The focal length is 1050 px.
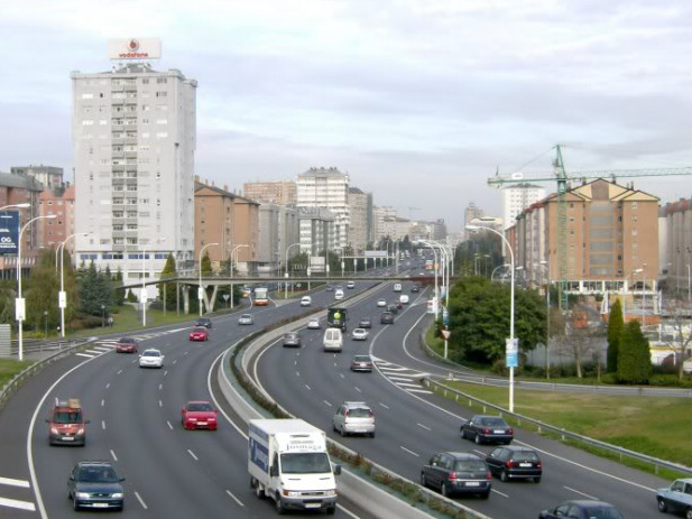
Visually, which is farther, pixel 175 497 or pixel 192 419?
pixel 192 419

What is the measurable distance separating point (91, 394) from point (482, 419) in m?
20.9

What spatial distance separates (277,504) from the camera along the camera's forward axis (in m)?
26.5

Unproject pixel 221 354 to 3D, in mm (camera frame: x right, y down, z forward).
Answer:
(-8651, 6627, 72426)

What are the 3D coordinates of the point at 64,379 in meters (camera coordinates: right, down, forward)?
(-15.52, 6.62, 57.24)

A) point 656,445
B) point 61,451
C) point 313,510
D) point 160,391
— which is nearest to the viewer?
point 313,510

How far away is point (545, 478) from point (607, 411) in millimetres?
20004

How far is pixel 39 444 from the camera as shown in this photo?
37.0 m

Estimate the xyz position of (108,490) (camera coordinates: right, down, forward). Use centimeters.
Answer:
(-597, 580, 2609)

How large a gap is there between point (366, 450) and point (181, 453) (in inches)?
265

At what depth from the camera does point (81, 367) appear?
63.6 metres

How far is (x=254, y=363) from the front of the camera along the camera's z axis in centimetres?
6793

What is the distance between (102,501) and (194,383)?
31.1 meters

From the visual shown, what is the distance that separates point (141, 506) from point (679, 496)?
14232 millimetres

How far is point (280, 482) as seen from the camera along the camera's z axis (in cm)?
2589

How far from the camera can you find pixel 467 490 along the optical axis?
92.5 feet

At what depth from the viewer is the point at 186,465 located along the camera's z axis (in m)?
33.7

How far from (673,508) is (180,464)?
50.0 ft

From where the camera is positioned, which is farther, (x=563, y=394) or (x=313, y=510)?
(x=563, y=394)

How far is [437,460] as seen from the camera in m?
29.5

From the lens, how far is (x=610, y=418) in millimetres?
50249

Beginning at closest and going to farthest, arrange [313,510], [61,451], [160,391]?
[313,510]
[61,451]
[160,391]

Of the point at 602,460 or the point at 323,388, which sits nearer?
the point at 602,460
